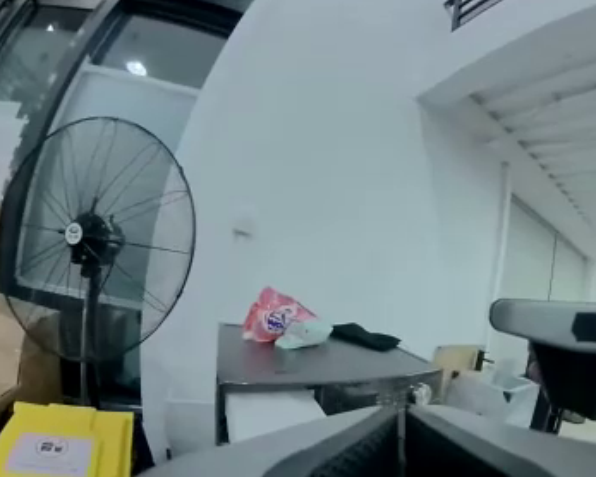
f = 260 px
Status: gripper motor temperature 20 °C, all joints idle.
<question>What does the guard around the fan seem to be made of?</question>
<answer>It seems to be made of thin metal wire.</answer>
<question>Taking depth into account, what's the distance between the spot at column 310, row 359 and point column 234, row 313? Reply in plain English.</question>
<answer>Estimated: 0.66 m.</answer>
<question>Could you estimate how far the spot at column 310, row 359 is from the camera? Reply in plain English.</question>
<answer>0.65 m or so.</answer>
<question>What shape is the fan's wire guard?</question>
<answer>Round, like a circle</answer>
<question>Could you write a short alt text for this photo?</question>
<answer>A pink packet and dark cloth sit on a dark-topped table against a white wall, with a large black fan to the left.</answer>
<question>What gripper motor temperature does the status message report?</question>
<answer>The gripper motor temperature is reported as 20 °C.</answer>
